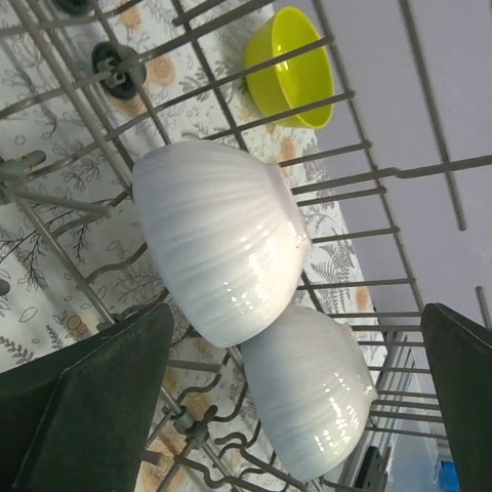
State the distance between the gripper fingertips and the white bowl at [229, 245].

2.6 inches

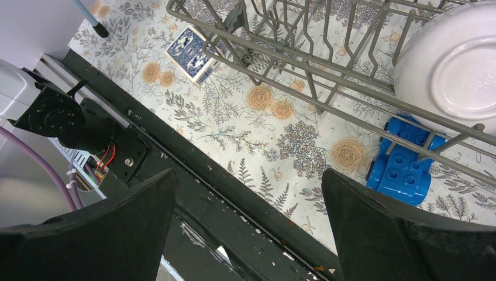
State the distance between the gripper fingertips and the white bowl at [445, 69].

6.7 inches

